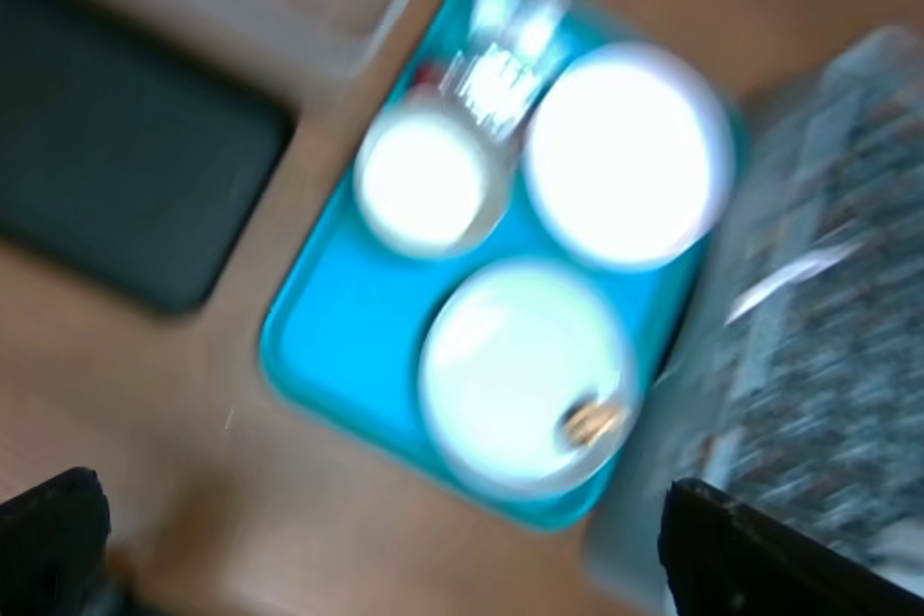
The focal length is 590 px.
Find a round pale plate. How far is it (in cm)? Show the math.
Pixel: (525, 346)
Edge pixels: (510, 262), (542, 496)
Apparent size = sqrt((542 - 510)^2 + (496 - 262)^2) = 236 px
True size: about 19.0 cm
Depth = focal length * true size / apparent size = 590 * 19.0 / 236 = 47.5 cm
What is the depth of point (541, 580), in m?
0.47
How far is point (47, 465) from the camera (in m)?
0.40
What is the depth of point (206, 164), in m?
0.45
